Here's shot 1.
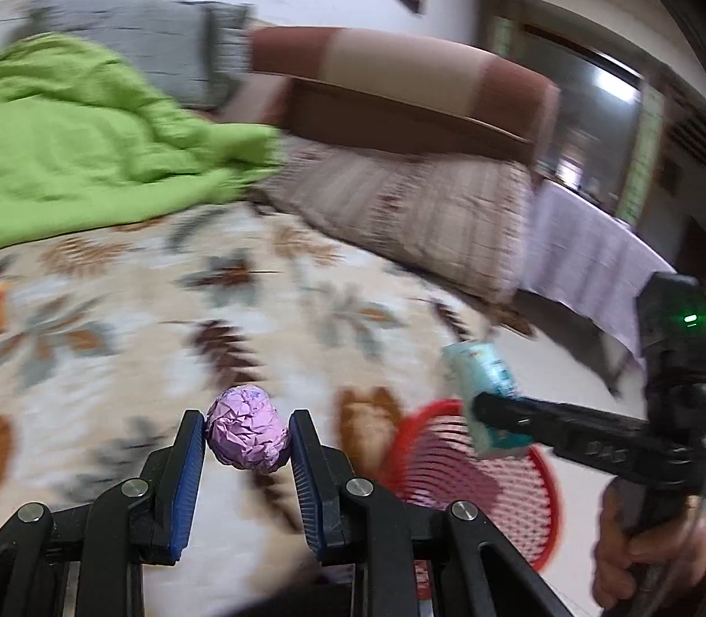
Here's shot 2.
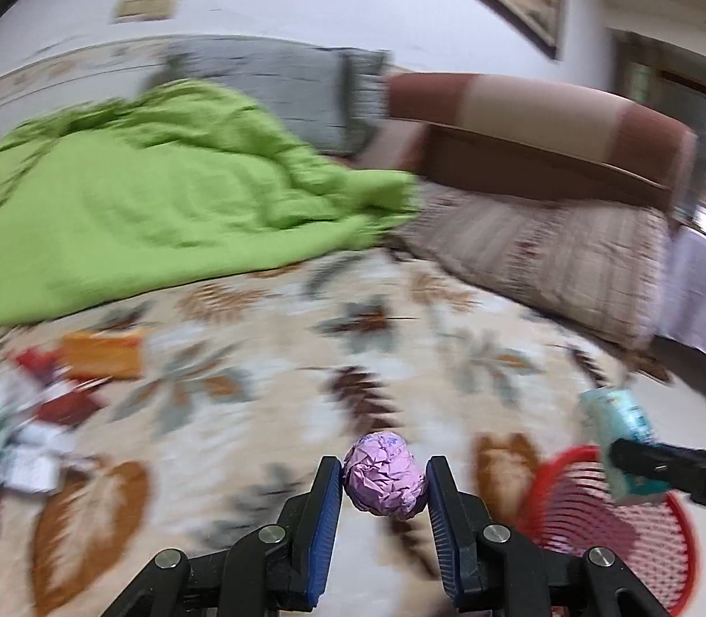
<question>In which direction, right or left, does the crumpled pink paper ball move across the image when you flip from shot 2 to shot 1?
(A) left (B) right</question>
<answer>(A)</answer>
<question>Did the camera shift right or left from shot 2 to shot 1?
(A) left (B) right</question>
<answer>(B)</answer>
